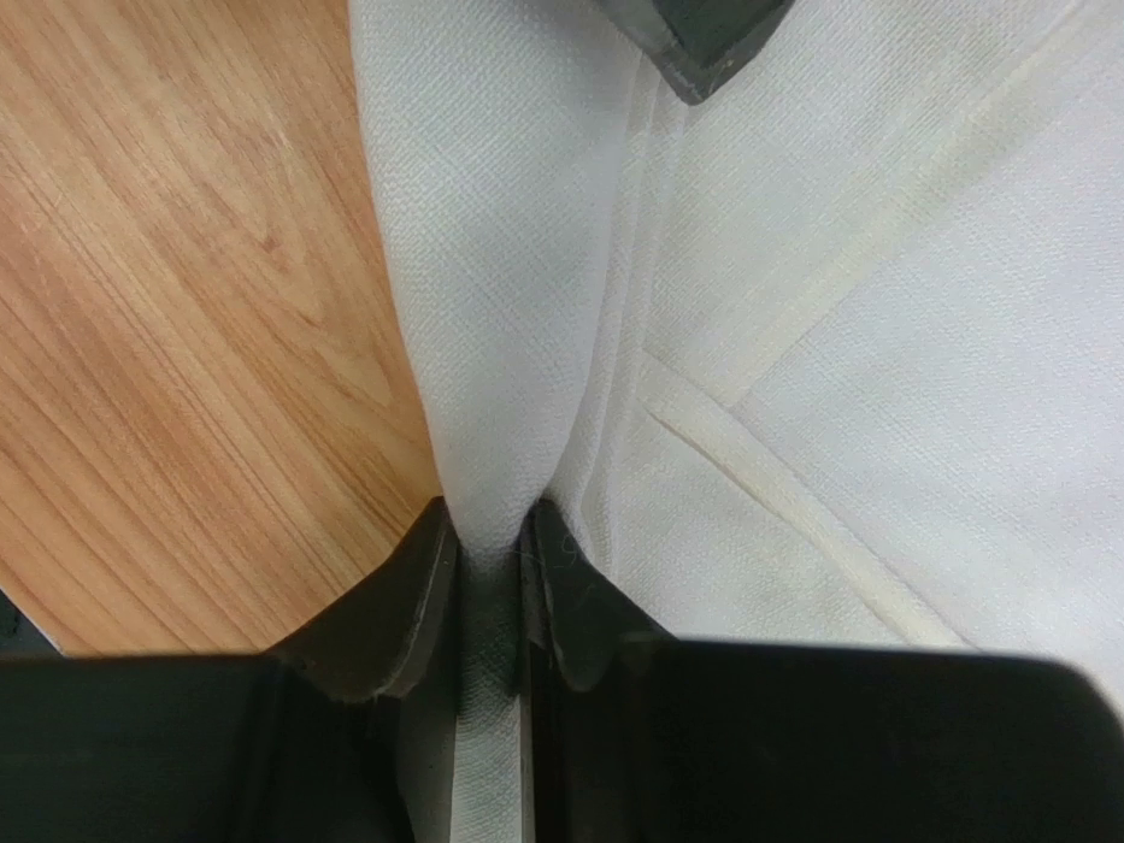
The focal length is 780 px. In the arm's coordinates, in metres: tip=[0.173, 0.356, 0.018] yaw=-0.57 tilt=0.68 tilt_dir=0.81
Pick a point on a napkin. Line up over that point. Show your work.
Napkin: pixel (993, 361)
Going straight down, the gripper lands at: (479, 511)
Gap right in the picture ≈ 0.108 m
Gap up in the picture ≈ 0.028 m
Picture right, in the arm's axes = (cos(yaw), sin(yaw)) = (cos(-0.57), sin(-0.57)) = (0.842, -0.540)
Picture up, in the arm's axes = (-sin(yaw), cos(yaw)) = (0.540, 0.842)
Move = gap right × picture right + gap up × picture up = 0.108 × (0.842, -0.540) + 0.028 × (0.540, 0.842) = (0.106, -0.035) m
New position = tip + move = (0.173, 0.356) + (0.106, -0.035) = (0.279, 0.321) m
Length of the move = √(0.106² + (-0.035)²) = 0.112 m
Lined up before moving (within 0.02 m)? 0.112 ≥ 0.02, so no
